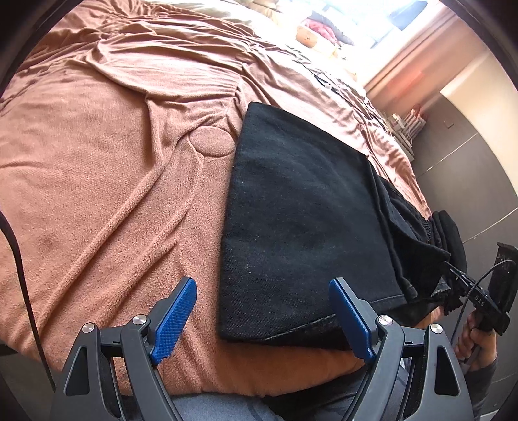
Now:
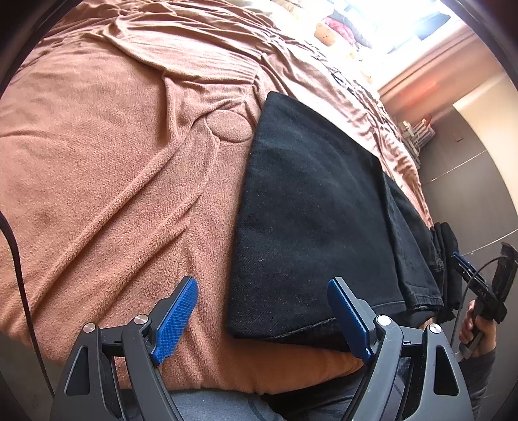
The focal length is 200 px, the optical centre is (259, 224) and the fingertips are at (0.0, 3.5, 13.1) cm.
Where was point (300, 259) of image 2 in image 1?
[287, 263]
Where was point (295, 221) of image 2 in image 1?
[281, 227]
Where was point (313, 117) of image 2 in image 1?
[295, 122]
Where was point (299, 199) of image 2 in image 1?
[284, 205]
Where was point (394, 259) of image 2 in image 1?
[390, 254]
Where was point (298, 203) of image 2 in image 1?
[283, 209]
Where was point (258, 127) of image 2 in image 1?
[240, 139]
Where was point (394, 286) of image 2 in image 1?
[391, 281]
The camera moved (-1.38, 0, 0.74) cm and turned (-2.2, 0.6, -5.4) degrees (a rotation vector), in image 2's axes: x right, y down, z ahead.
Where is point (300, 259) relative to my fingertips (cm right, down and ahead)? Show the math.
In image 1: (287, 263)
Lens distortion: small
With the camera's turn undone = (287, 263) rotated by (2.2, -0.6, 5.4) degrees = (281, 257)
Disparity in x = 281 - 300 = -19 px
Pixels from centre = 281 - 259 = 22 px
Depth = (focal length * move right - pixels from centre * move ahead) / disparity = (200 * (-1.38) - 22 * 0.74) / (-19) = (-276 - 16.28) / (-19) = -292.28 / (-19) = 15.4 cm
Right of the camera = (x - centre x) * depth / focal length = (300 - 259) * 15.4 / 200 = 3.2 cm
Down from the camera = (y - centre y) * depth / focal length = (259 - 224) * 15.4 / 200 = 2.7 cm
From the fingertips = (right, down, depth) - fingertips = (3.2, 2.7, 15.4) - (0.0, 3.5, 13.1) = (3.2, -0.8, 2.3) cm
If I closed now, would that point be between the fingertips? no
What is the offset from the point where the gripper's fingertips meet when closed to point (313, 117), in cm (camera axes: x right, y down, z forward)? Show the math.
In image 1: (295, 122)
Lens distortion: too large to triangulate
Depth by eye: about 24.8 cm
Right of the camera: about 7.6 cm
Down from the camera: about -15.3 cm
From the fingertips = (right, down, depth) - fingertips = (7.6, -15.3, 24.8) - (0.0, 3.5, 13.1) = (7.6, -18.8, 11.7) cm
If I closed now, would that point be between the fingertips? no
